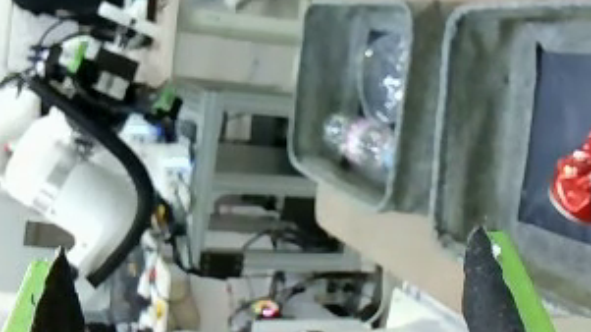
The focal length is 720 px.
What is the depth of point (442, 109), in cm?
62.5
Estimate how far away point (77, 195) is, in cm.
86.6
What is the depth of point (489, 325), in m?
0.116
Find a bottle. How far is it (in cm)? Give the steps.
Location: (362, 140)
Opposite edges: (351, 164), (367, 118)
Size in the image = √((367 - 351)² + (164 - 118)²) = 49 px
Actual size ≈ 6.0 cm
Distance = focal length · actual size / size in the image = 720 · 6.0 / 49 = 88.2 cm
